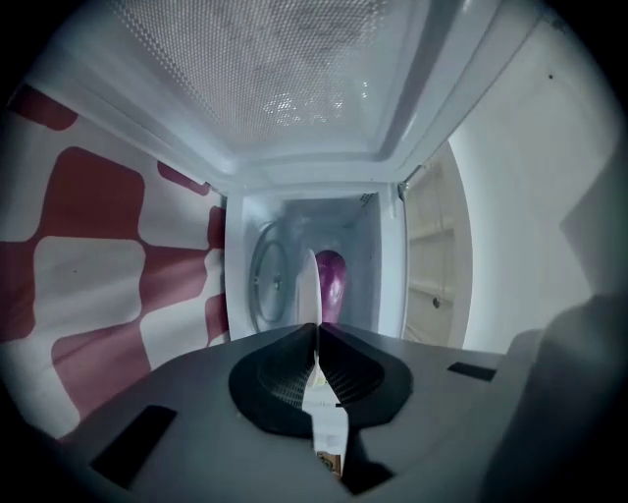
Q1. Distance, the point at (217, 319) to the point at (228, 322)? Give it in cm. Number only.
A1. 2.6

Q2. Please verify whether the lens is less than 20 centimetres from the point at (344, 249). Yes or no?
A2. No.

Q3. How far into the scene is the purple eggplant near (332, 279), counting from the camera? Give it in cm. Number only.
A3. 14.1

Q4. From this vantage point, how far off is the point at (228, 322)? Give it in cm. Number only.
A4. 20.5

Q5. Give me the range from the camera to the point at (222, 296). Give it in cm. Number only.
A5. 19.9

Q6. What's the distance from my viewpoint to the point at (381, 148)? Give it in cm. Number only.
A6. 10.9

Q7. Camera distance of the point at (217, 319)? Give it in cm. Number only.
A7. 18.4

